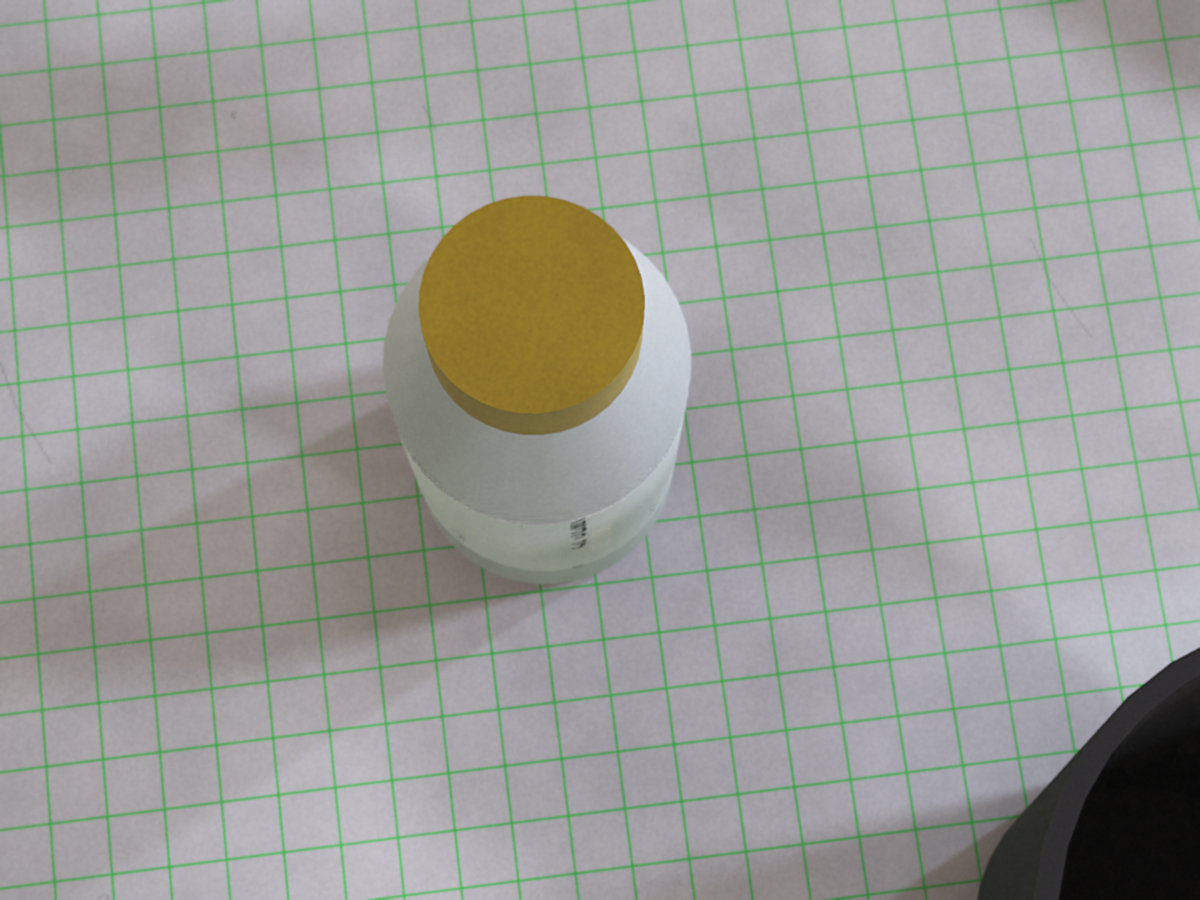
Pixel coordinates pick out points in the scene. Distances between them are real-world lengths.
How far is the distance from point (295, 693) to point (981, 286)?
5.57 inches

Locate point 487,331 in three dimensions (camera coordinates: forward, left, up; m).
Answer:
(0.286, 0.015, 0.016)

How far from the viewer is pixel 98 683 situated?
0.374 metres

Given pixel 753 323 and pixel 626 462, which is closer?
pixel 626 462

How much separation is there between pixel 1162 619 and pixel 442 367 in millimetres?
155

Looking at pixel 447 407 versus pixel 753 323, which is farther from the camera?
pixel 753 323

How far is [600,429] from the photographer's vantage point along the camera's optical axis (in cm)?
30.1

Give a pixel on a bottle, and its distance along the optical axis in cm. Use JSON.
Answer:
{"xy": [539, 388], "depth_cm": 28.4}

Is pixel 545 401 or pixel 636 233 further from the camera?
pixel 636 233

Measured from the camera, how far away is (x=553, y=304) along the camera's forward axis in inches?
11.29

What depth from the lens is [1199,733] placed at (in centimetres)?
32.4

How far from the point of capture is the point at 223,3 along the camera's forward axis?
0.401 metres

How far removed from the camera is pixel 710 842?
1.209 feet

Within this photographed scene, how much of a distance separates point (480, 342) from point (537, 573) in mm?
88

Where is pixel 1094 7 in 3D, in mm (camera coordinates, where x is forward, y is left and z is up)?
(401, -91, 82)

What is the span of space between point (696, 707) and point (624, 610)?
0.021m

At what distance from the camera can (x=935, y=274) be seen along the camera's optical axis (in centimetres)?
39.0

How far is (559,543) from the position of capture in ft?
1.109
